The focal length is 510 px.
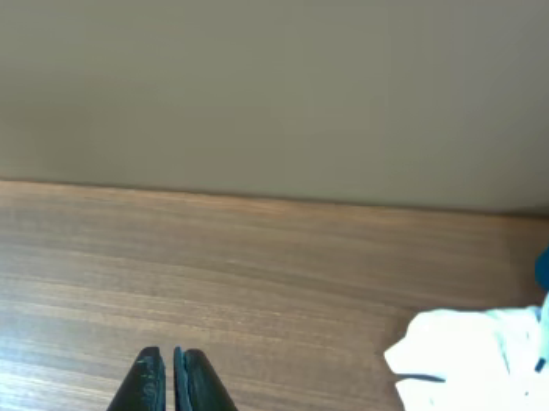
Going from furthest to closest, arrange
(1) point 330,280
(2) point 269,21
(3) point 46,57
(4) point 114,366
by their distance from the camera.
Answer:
(1) point 330,280 → (4) point 114,366 → (3) point 46,57 → (2) point 269,21

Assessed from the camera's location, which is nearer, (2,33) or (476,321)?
(2,33)

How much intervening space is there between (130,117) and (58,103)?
0.249 feet

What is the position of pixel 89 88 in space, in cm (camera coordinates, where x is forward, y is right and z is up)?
(46.6, -17.8, 11.4)

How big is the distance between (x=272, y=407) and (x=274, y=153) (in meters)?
0.243

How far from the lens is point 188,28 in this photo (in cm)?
39.9

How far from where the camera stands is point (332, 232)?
1.897 feet

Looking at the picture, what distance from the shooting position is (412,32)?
1.280 ft

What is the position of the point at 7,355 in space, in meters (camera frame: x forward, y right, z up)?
(0.485, -0.273, -0.155)

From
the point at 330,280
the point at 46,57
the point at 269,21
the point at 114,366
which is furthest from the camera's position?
the point at 330,280

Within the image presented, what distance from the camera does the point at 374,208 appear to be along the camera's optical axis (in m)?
0.597

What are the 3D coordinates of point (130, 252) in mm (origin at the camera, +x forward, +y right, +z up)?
(560, -163, -53)

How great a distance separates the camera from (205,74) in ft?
1.450

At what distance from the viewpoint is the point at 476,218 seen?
591mm

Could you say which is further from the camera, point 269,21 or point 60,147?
point 60,147

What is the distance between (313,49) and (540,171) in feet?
0.856

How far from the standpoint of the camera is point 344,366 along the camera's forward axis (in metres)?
0.492

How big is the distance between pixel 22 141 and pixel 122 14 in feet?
0.802

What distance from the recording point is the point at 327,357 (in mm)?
497

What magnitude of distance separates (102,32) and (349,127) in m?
0.240

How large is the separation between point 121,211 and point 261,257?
179 millimetres

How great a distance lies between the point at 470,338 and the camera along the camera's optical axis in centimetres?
48.7

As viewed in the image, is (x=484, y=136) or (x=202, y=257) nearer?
(x=484, y=136)
